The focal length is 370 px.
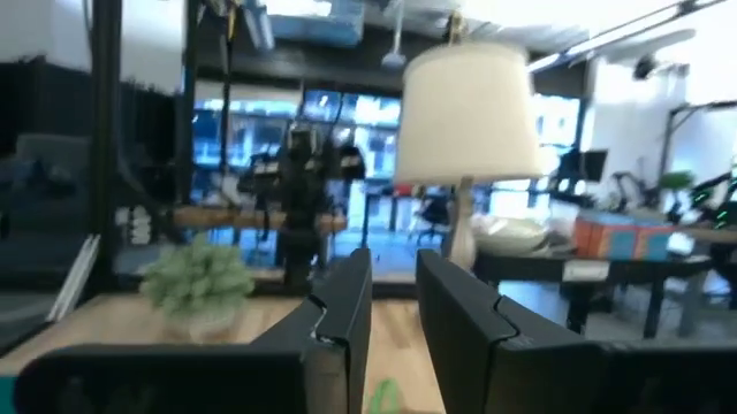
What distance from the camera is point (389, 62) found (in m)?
4.030

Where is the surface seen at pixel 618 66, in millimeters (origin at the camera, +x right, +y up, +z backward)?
(2907, 1607, -4283)

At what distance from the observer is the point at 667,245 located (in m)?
1.454

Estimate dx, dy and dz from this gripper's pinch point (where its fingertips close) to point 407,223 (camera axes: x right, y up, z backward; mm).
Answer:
(492, -206, -4570)

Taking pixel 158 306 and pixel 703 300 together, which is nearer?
pixel 158 306

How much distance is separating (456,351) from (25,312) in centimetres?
78.2

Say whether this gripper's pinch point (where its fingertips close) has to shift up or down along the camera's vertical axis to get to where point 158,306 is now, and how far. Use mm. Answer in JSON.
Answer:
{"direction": "down", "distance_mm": 124}

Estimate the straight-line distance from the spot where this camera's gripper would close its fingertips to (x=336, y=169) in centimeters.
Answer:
50.9

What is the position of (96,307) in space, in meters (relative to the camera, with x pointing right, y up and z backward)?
(-0.457, -0.173, -0.629)

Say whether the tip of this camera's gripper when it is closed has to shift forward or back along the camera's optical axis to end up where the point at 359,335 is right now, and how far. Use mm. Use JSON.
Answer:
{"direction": "back", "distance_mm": 29}

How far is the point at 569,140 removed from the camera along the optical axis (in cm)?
463.2

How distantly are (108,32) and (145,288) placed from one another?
1.492 feet

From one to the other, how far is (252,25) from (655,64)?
4271 mm

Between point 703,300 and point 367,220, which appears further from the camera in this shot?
point 367,220

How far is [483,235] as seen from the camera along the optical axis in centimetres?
136.1

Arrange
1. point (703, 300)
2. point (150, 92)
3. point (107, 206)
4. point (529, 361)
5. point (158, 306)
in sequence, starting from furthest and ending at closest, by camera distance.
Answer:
point (703, 300) → point (150, 92) → point (107, 206) → point (158, 306) → point (529, 361)

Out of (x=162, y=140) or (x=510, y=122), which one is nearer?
(x=510, y=122)

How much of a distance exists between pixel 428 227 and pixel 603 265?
3330 millimetres

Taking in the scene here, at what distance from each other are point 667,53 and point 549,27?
130.0cm

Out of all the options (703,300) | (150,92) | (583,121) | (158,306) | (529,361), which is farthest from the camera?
(583,121)

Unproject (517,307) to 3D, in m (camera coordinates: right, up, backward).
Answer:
(0.028, -0.019, -0.069)

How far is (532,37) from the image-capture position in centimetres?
418.6

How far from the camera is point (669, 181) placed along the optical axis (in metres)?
2.861

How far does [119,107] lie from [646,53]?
5.148 m

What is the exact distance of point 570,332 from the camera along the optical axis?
0.196 ft

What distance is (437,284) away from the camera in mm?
83

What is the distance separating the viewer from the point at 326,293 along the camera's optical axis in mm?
78
